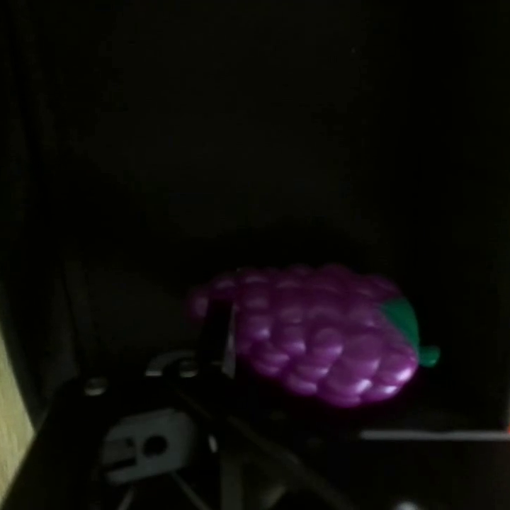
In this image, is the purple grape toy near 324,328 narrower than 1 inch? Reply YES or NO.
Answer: NO
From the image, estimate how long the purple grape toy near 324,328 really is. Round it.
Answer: 4 inches
